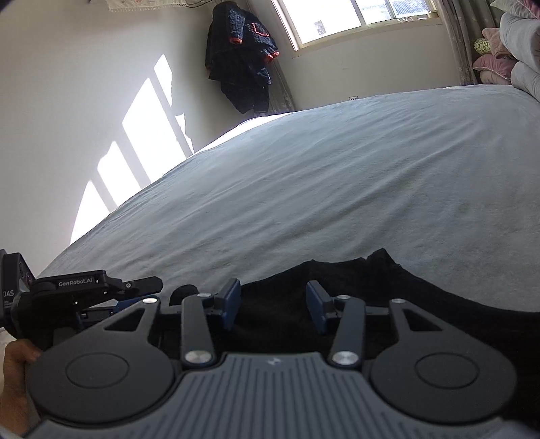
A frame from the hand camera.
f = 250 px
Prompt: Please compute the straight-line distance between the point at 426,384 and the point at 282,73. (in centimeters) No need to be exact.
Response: 254 cm

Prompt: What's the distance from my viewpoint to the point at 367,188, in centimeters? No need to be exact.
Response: 34 cm

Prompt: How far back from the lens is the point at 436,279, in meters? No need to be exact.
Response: 0.17 m

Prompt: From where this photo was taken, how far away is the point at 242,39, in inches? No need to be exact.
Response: 66 in

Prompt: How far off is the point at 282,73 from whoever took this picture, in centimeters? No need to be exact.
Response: 210 cm

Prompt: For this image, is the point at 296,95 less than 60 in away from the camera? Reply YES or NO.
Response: NO

